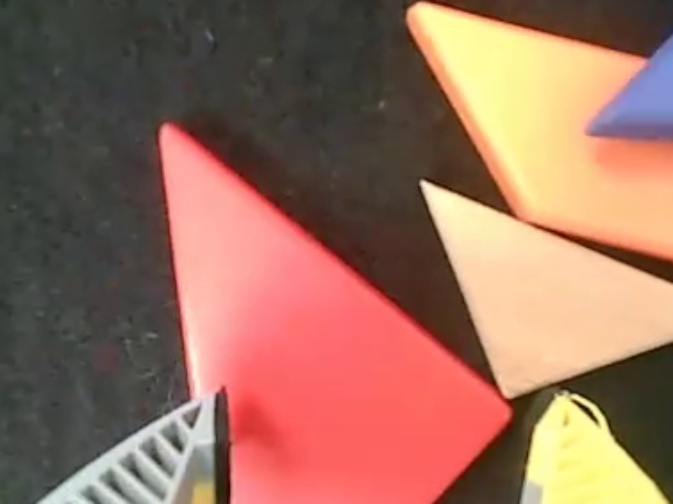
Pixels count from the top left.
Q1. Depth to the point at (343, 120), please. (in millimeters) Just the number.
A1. 127

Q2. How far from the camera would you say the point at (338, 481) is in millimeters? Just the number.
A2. 123

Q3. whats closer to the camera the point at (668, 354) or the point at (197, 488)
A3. point at (197, 488)

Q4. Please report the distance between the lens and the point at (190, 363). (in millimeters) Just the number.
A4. 132

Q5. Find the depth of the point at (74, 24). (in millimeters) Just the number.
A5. 127

